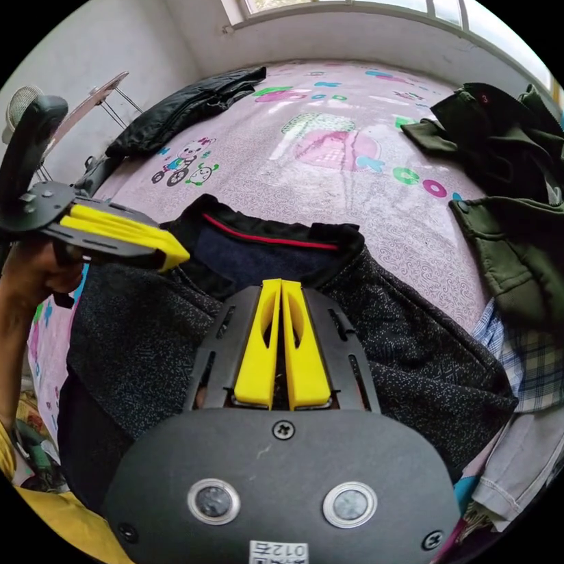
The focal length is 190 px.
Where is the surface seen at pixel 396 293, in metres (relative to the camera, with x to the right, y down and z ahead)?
(0.098, 0.010, 0.148)

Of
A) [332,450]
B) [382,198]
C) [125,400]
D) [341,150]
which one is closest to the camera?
[332,450]

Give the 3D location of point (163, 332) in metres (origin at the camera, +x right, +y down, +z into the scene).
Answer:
(-0.111, 0.048, 0.156)

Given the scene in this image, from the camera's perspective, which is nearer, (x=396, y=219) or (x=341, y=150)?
(x=396, y=219)

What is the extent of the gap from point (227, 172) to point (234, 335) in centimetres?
27.7

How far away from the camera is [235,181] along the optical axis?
249mm

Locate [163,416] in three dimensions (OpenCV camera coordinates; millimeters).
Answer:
(-104, 119, 125)

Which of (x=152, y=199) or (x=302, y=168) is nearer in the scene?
(x=302, y=168)

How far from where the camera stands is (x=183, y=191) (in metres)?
0.272

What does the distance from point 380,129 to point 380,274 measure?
30.3cm

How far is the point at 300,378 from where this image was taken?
0.210ft

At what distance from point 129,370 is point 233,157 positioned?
1.112 feet

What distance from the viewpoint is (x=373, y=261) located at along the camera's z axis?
0.157 metres

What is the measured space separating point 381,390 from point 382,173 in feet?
0.824

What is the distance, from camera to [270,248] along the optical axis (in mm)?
190

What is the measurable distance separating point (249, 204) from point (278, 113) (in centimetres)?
30.5

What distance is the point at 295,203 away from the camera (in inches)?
8.42

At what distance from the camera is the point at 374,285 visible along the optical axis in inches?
5.98

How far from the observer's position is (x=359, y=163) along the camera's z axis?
0.742 feet

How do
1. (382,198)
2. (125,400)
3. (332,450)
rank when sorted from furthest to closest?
(382,198) > (125,400) > (332,450)

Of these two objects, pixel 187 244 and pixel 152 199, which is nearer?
pixel 187 244

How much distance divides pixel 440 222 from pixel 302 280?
0.180 m

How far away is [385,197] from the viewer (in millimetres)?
198
